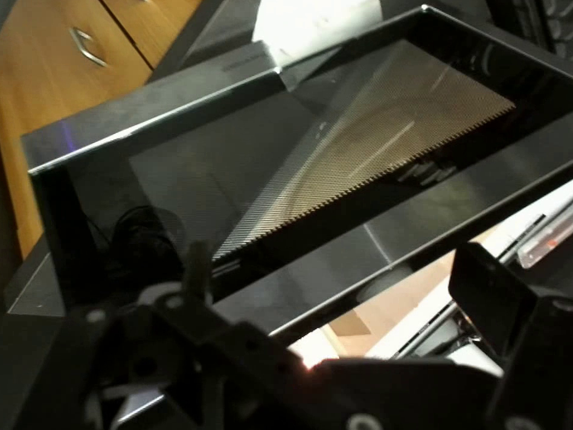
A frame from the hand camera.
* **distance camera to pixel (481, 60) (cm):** 42.2
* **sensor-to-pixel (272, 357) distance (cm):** 8.8
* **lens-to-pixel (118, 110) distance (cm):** 41.5
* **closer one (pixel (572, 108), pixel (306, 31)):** pixel (572, 108)
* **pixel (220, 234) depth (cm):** 31.8
